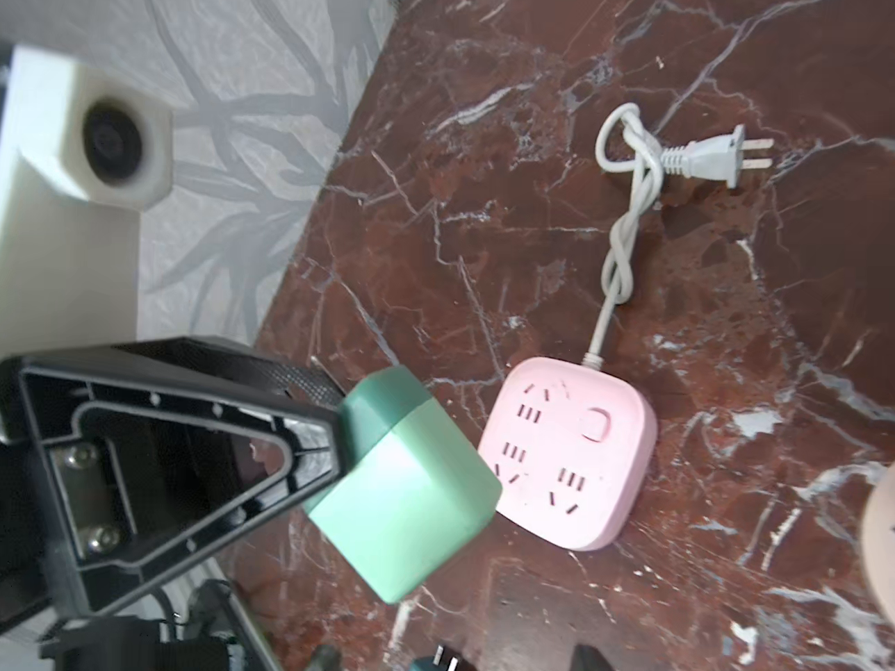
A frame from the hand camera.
<question>Suppose someone mistakenly exchanged the positions of the pink square power strip and the mint-green USB charger. Would the pink square power strip end up on the left or right of the mint-green USB charger from this camera's view?</question>
<answer>left</answer>
<question>Tap the pink square power strip on its left side, camera view. Does the pink square power strip end up farther or closer, relative to the mint-green USB charger?</question>
<answer>farther</answer>
<question>Suppose a cable pulls the pink square power strip and the mint-green USB charger toward the lens at the same speed. Does the mint-green USB charger arrive first?</question>
<answer>yes</answer>
<question>A list sorted from nearest to farthest from the camera puts the mint-green USB charger before the pink square power strip. Is that order wrong or correct?</question>
<answer>correct</answer>
<question>A case fits the mint-green USB charger snugly. Would there be room to spare if the pink square power strip were put in it instead?</question>
<answer>no</answer>
